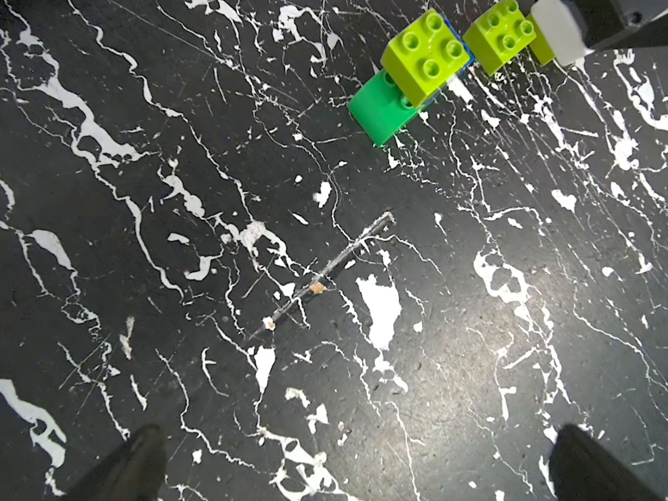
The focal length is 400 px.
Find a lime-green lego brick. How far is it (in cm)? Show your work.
Pixel: (424, 58)
Endpoints: (402, 31), (445, 83)
Size in pixels = √((445 - 402)² + (83 - 31)²) = 67 px
Actual size ≈ 3.2 cm
Depth = focal length · actual size / size in pixels = 400 · 3.2 / 67 = 19.1 cm
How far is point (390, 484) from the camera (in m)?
0.235
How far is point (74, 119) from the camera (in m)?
0.222
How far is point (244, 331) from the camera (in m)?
0.228
